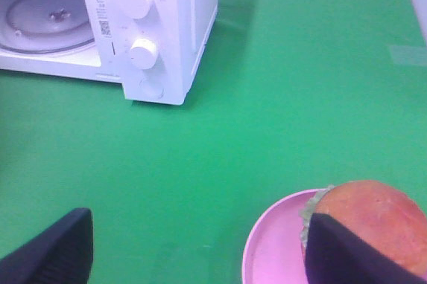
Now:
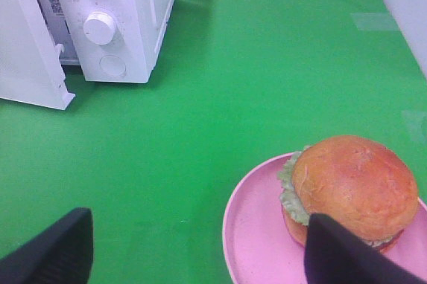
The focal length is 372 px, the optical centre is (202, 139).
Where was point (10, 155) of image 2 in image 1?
[52, 165]
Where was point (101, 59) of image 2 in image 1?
[142, 81]
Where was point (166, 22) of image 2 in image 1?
[204, 44]
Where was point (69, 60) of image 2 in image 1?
[112, 77]
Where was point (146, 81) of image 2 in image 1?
[181, 103]
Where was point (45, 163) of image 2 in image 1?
[83, 176]
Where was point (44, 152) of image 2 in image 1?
[83, 164]
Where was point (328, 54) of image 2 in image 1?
[361, 87]
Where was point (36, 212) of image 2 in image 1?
hidden
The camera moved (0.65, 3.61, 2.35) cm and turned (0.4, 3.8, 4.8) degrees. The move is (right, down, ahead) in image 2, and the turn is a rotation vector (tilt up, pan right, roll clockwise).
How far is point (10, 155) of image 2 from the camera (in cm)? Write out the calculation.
Same point in image 1: (52, 165)
Lens distortion: small
Corrected for the turn = (52, 165) rotated by (-0.4, -3.8, -4.8) degrees = (25, 182)
Shift in y = 182 - 155 = 27 px
Pixels from centre = 182 - 139 = 43 px
Depth = (focal length * move down - pixels from centre * move ahead) / shift = (372 * 3.61 - 43 * 2.35) / 27 = (1342.92 - 101.05) / 27 = 1241.87 / 27 = 46.0 cm
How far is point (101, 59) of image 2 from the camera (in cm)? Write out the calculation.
Same point in image 1: (142, 81)
Lens distortion: small
Corrected for the turn = (142, 81) rotated by (-0.4, -3.8, -4.8) degrees = (112, 89)
Shift in y = 89 - 59 = 30 px
Pixels from centre = 89 - 139 = -50 px
Depth = (focal length * move down - pixels from centre * move ahead) / shift = (372 * 3.61 - (-50) * 2.35) / 30 = (1342.92 - (-117.5)) / 30 = 1460.42 / 30 = 48.7 cm
